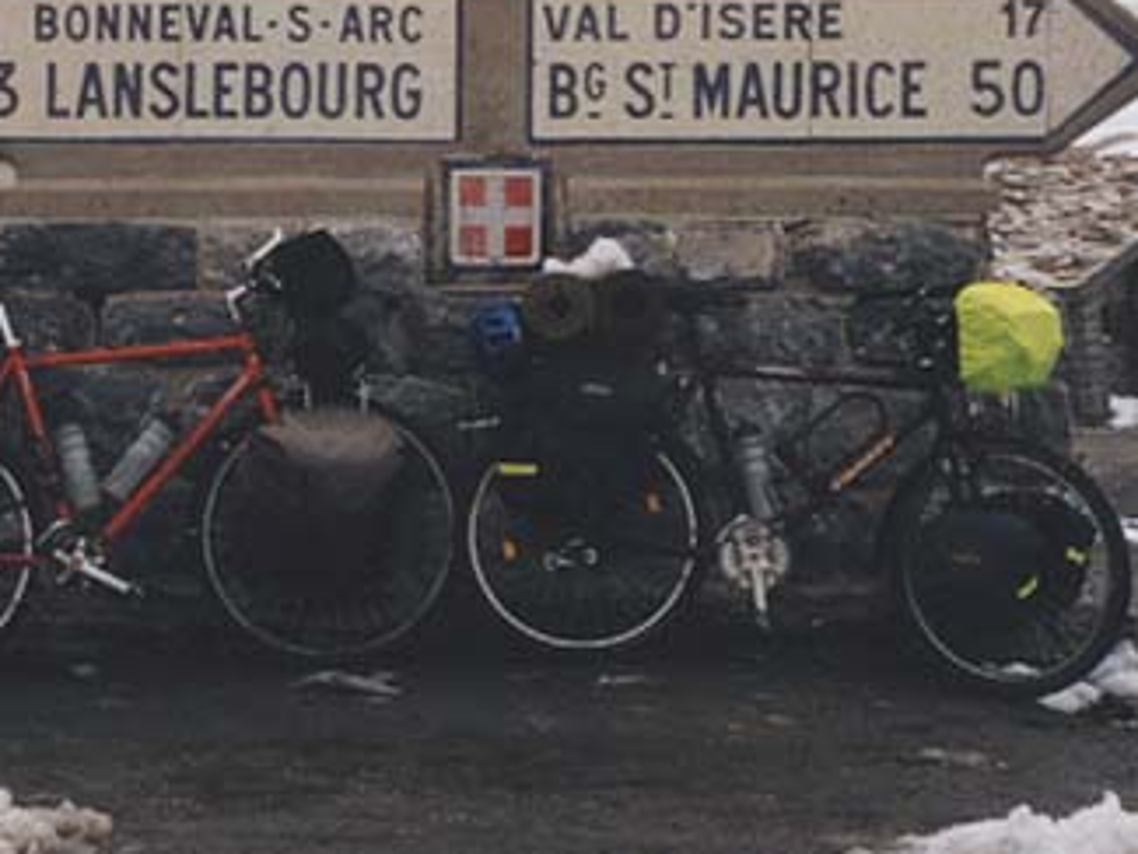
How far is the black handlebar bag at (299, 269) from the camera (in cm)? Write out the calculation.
Opposite edges: (281, 237), (337, 313)
Actual size ~ 28.3 cm
Apparent size = sqrt((337 - 281)**2 + (313 - 237)**2) = 94 px
Focal length ~ 2000 px
Depth = focal length * actual size / apparent size = 2000 * 28.3 / 94 = 602.1 cm
